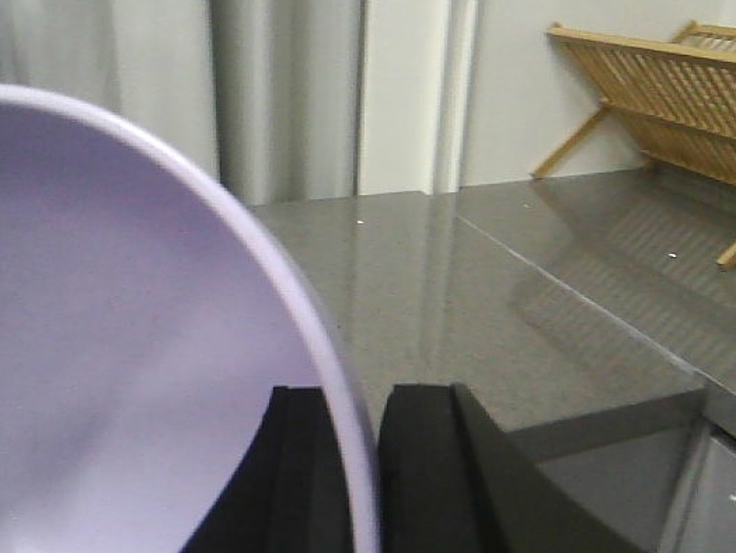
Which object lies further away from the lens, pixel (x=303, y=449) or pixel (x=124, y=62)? pixel (x=124, y=62)
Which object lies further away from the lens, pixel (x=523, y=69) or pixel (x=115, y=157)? pixel (x=523, y=69)
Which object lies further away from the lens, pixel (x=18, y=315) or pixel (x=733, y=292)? pixel (x=733, y=292)
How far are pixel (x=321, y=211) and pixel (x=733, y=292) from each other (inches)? 22.8 in
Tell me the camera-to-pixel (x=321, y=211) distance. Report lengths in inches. 42.6 in
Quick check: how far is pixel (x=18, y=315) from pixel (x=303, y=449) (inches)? 3.4 in
